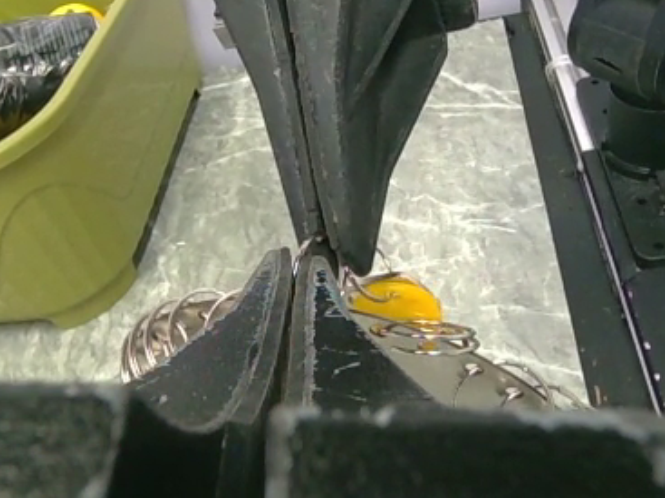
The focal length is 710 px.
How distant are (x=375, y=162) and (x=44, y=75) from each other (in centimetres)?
39.7

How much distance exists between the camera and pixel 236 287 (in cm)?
51.9

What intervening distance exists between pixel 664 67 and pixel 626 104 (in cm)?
5.8

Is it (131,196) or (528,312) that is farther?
(131,196)

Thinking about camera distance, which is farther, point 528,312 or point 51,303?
point 51,303

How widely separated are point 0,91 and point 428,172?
31.6 cm

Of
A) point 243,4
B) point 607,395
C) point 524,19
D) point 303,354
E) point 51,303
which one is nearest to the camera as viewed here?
point 303,354

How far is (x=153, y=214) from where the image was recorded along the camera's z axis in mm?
598

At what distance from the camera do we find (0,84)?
476 millimetres

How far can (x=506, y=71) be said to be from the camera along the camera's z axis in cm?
62.2

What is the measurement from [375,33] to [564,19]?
557 mm

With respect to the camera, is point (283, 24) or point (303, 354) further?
point (283, 24)

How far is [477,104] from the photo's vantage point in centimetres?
59.9

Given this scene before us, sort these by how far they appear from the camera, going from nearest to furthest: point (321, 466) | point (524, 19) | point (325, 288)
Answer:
point (321, 466) → point (325, 288) → point (524, 19)

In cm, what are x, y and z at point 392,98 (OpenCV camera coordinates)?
(1.5, -3.8, 17.9)

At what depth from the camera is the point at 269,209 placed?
568 millimetres

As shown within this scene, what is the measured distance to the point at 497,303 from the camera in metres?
0.46

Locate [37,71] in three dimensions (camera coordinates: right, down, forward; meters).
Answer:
(-0.207, -0.124, 0.485)

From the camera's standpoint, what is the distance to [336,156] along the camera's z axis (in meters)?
0.15

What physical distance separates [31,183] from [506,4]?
52.8 centimetres

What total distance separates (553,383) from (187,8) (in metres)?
0.55

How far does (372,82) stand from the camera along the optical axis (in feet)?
0.55

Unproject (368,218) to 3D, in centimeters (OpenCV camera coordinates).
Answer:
(0.8, -0.7, 16.0)
